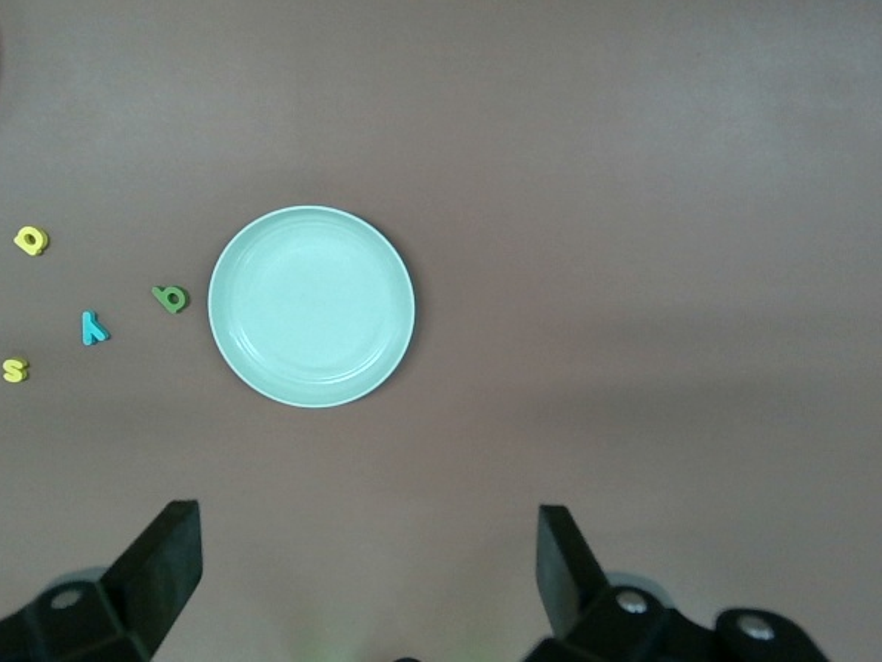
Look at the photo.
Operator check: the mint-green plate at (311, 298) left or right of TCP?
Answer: left
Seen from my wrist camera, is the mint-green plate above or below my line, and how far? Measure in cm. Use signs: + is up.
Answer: 2.3
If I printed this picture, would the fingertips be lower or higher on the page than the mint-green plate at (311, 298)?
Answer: lower
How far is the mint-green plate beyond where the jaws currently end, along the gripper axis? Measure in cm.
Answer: 41.3
